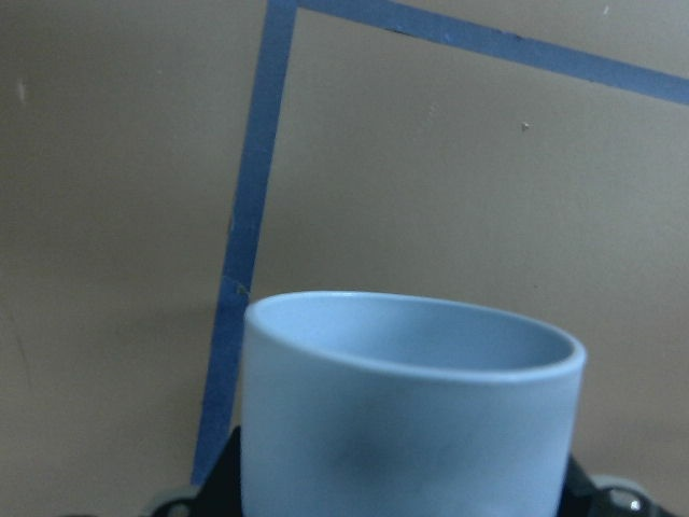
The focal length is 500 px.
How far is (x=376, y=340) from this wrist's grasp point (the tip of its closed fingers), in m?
0.03

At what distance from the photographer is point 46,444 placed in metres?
0.16

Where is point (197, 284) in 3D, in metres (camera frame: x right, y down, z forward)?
(-0.049, 0.008, 0.164)

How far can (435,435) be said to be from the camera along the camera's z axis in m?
0.10

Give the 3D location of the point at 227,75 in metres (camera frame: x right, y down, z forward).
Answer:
(-0.039, -0.060, 0.163)

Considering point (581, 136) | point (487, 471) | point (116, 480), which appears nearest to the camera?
point (487, 471)

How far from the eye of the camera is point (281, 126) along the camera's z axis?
16.6cm

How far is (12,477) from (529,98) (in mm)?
215

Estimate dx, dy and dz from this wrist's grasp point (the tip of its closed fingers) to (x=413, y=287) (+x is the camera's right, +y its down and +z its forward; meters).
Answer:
(0.012, -0.048, 0.016)

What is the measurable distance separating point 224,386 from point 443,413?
8.7 centimetres

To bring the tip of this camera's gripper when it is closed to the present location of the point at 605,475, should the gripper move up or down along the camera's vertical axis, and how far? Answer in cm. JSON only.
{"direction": "down", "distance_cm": 2.5}

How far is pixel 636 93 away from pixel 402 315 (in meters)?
0.12

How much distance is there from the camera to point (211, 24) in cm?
16.1

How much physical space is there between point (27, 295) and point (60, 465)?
0.06 metres

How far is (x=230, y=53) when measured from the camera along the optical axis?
6.40 inches

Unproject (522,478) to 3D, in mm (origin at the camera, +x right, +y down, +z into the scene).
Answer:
(41, 51, 117)

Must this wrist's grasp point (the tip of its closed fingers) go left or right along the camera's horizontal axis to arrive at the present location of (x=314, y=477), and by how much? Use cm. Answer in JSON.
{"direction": "left", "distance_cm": 1.9}

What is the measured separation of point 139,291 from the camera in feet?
0.53

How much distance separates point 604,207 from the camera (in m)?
0.19

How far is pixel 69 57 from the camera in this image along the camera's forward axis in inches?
6.08

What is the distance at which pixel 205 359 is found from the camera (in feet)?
0.54

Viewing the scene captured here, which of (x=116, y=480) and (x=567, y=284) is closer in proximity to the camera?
(x=116, y=480)

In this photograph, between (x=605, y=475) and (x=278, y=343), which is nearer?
(x=278, y=343)

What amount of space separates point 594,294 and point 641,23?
0.10 meters

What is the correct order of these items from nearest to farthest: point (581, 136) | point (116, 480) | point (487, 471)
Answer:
point (487, 471)
point (116, 480)
point (581, 136)

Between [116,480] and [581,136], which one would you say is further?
[581,136]

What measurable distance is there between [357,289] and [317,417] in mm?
71
